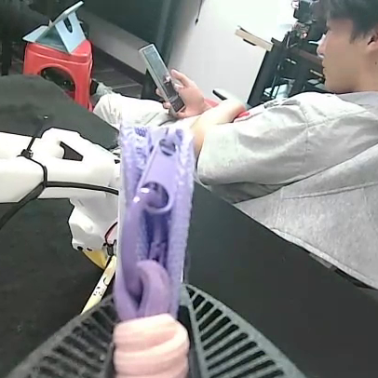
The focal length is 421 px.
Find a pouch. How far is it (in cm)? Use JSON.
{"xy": [155, 200], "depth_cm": 11.1}
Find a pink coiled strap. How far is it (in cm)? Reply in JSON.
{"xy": [152, 358], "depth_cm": 10.3}
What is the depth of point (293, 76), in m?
1.18
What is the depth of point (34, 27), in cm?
195.4
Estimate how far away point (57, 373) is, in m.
0.10
